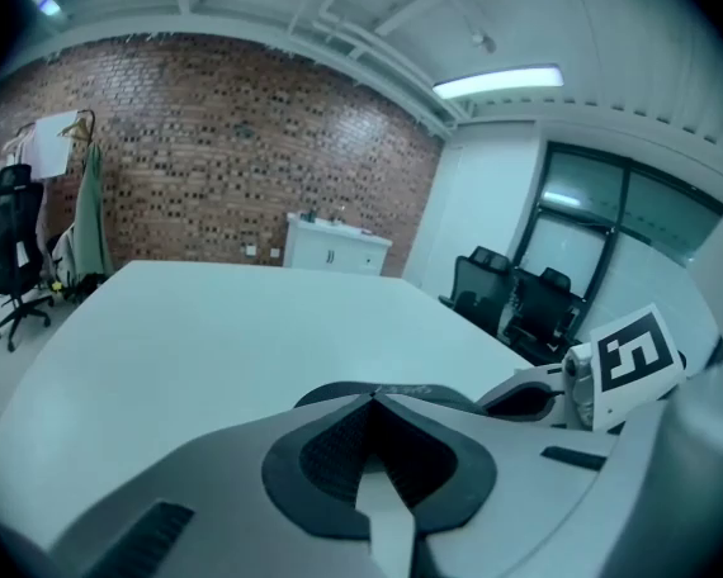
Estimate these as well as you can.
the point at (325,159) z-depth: 1.70 meters.
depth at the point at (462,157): 2.01 meters.
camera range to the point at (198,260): 1.50 meters.
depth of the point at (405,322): 0.38 meters.
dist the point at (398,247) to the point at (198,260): 2.35 meters.
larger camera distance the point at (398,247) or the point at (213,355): The point at (398,247).
